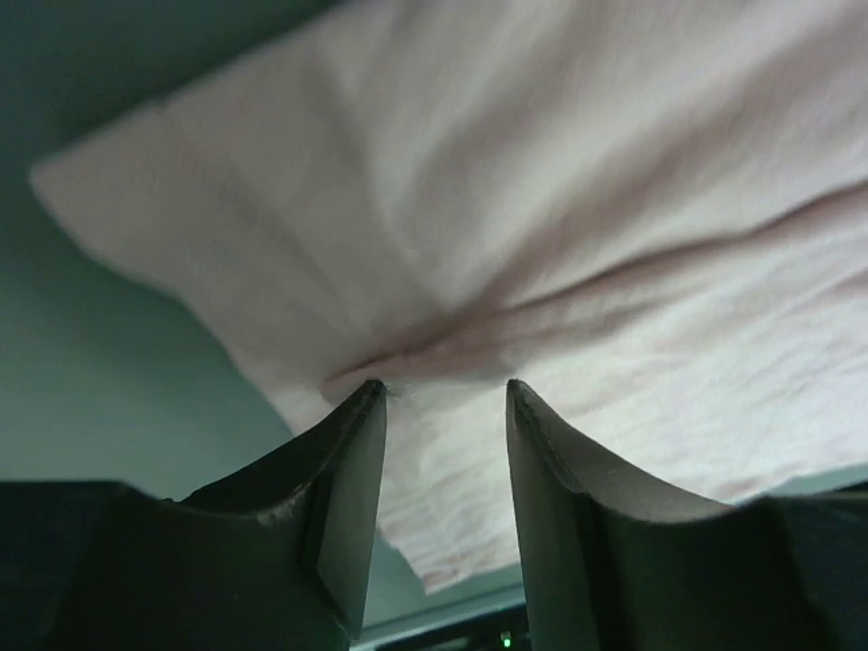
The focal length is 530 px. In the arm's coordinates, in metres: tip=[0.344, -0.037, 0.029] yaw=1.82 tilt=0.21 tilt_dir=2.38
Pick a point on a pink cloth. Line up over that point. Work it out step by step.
Pink cloth: at (594, 200)
Where the gripper would land: (439, 371)
Gap right in the picture ≈ 0.039 m
Gap up in the picture ≈ 0.051 m
Picture right, in the arm's axes = (cos(yaw), sin(yaw)) = (cos(1.82), sin(1.82)) = (-0.247, 0.969)
Picture up, in the arm's axes = (-sin(yaw), cos(yaw)) = (-0.969, -0.247)
Move = gap right · picture right + gap up · picture up = 0.039 · (-0.247, 0.969) + 0.051 · (-0.969, -0.247) = (-0.059, 0.025) m
Goal = tip + move = (0.344, -0.037) + (-0.059, 0.025) = (0.285, -0.012) m
Length of the move = √((-0.059)² + 0.025²) = 0.064 m
Lined up to begin with (within 0.02 m)? 0.064 ≥ 0.02, so no
